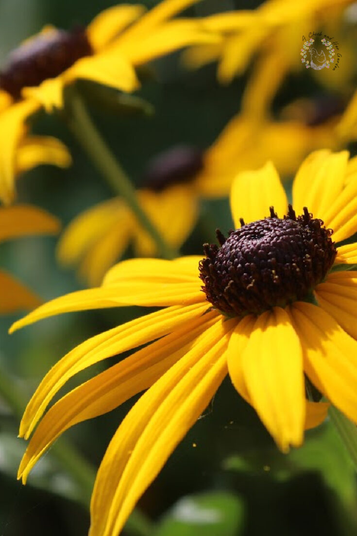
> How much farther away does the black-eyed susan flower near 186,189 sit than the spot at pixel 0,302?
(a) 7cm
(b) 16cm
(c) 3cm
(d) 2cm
a
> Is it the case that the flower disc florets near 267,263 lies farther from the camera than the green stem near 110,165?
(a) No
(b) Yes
a
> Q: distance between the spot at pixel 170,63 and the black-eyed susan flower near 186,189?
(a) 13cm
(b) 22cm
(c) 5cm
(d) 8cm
a
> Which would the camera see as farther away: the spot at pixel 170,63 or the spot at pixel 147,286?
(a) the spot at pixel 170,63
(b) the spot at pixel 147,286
a
